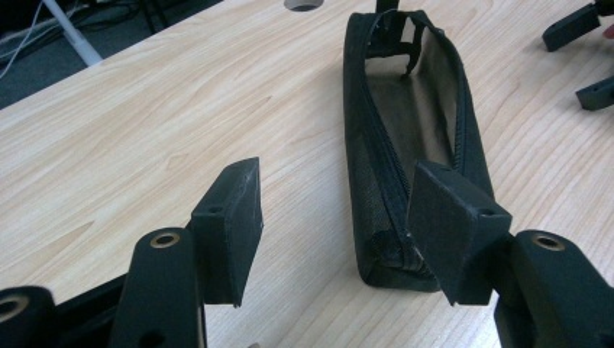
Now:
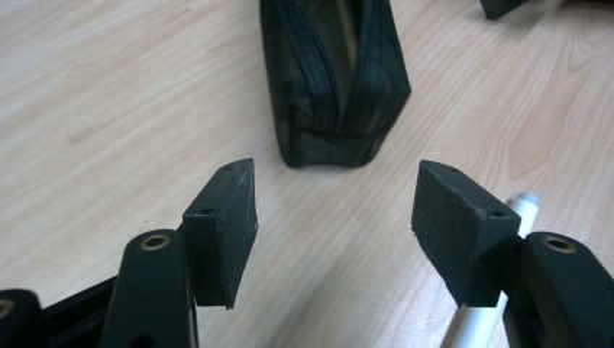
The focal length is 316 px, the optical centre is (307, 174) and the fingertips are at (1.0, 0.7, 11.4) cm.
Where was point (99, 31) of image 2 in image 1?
[192, 120]
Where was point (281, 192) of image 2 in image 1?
[357, 312]
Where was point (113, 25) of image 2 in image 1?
[204, 114]
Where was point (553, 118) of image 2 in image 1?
out of view
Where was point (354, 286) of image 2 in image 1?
out of view
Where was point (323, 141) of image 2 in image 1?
[406, 276]
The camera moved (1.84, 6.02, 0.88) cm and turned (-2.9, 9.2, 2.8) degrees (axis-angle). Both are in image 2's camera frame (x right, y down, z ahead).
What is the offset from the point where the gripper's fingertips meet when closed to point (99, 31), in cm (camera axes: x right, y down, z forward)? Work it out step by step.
Match in image 1: (192, 120)
Lens distortion: small
With the camera's turn undone = (192, 120) rotated by (2.9, -9.2, -2.8) degrees = (126, 106)
Disparity in y = 106 - 31 = 75 px
Pixels from centre = 106 - 174 = -68 px
Depth = (focal length · move down - pixels from centre · move ahead) / disparity = (316 · 6.02 - (-68) · 0.88) / 75 = (1902.32 - (-59.84)) / 75 = 1962.16 / 75 = 26.2 cm
Right of the camera ≈ -17.5 cm
Down from the camera ≈ -12.0 cm
From the fingertips = (right, down, depth) - fingertips = (-17.5, -12.0, 26.2) - (1.0, 0.7, 11.4) = (-18.5, -12.7, 14.8) cm
Would closing now pinch that exact spot? no
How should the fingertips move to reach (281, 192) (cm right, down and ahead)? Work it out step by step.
Match in image 1: (357, 312)
Lens distortion: small
With the camera's turn undone = (357, 312) rotated by (2.9, -9.2, -2.8) degrees = (311, 290)
Disparity in y = 290 - 192 = 98 px
Pixels from centre = 290 - 174 = 116 px
Depth = (focal length · move down - pixels from centre · move ahead) / disparity = (316 · 6.02 - 116 · 0.88) / 98 = (1902.32 - 102.08) / 98 = 1800.24 / 98 = 18.4 cm
Right of the camera = (x - centre x) · depth / focal length = (281 - 307) · 18.4 / 316 = -1.5 cm
Down from the camera = (y - centre y) · depth / focal length = (192 - 174) · 18.4 / 316 = 1.0 cm
From the fingertips = (right, down, depth) - fingertips = (-1.5, 1.0, 18.4) - (1.0, 0.7, 11.4) = (-2.5, 0.3, 7.0) cm
Would closing now pinch that exact spot? no
